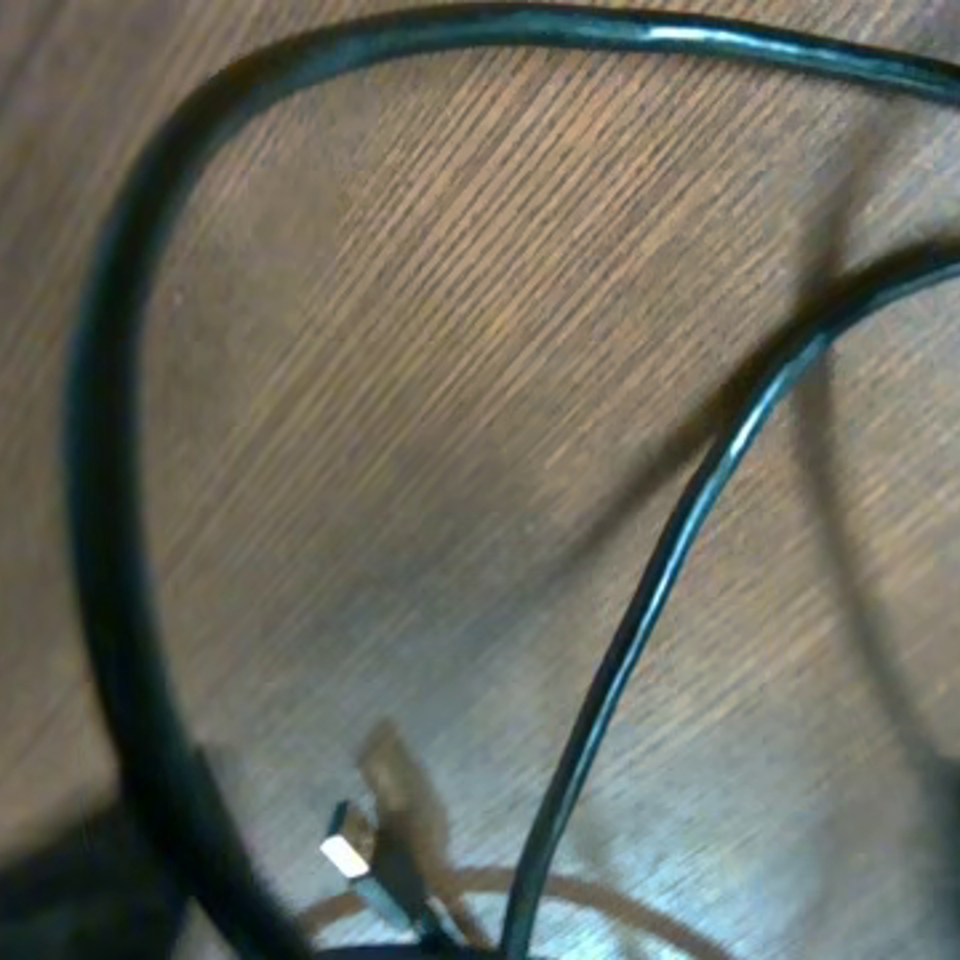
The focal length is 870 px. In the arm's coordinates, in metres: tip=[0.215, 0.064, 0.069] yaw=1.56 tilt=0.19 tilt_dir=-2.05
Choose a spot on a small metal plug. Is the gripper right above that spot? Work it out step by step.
Small metal plug: at (353, 852)
Going straight down, the gripper lands at: (654, 526)
Gap right in the picture ~ -0.068 m
Gap up in the picture ~ -0.086 m
Picture right, in the arm's axes = (cos(yaw), sin(yaw)) = (cos(1.56), sin(1.56)) = (0.011, 1.000)
Picture up, in the arm's axes = (-sin(yaw), cos(yaw)) = (-1.000, 0.011)
Move = gap right * picture right + gap up * picture up = -0.068 * (0.011, 1.000) + (-0.086) * (-1.000, 0.011) = (0.085, -0.069) m
Goal = tip + move = (0.215, 0.064) + (0.085, -0.069) = (0.300, -0.005) m
Length of the move = sqrt(0.085**2 + (-0.069)**2) = 0.109 m
Lined up (within 0.02 m)? 0.109 >= 0.02, so no
